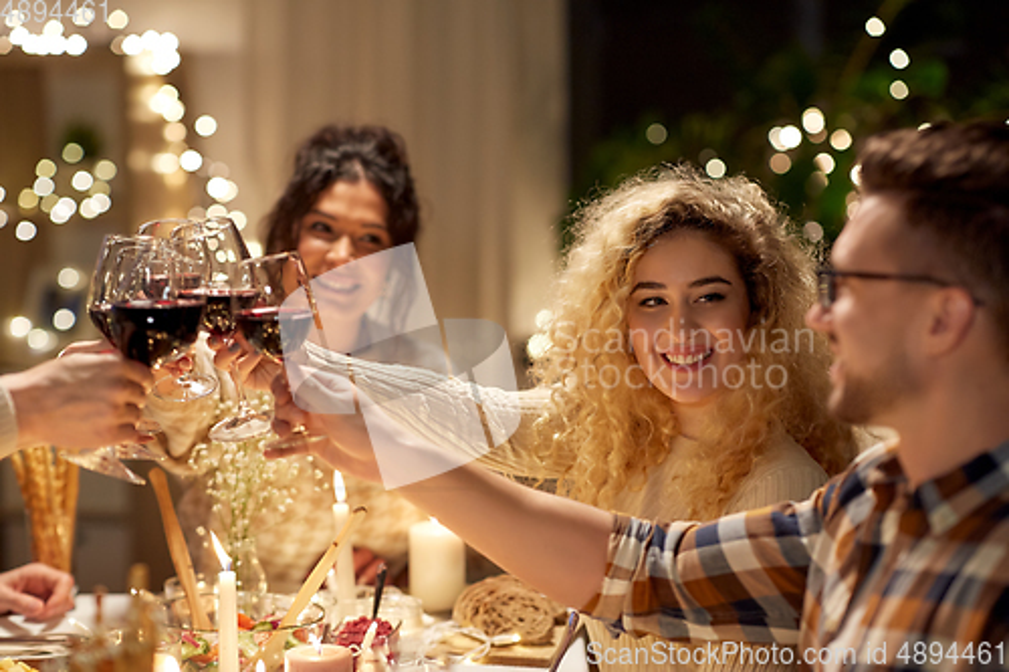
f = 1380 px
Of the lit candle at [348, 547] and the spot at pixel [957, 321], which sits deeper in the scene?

lit candle at [348, 547]

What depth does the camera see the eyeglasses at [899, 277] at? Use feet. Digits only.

3.9

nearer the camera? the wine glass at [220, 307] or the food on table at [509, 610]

wine glass

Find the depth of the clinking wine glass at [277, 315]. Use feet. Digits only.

4.5

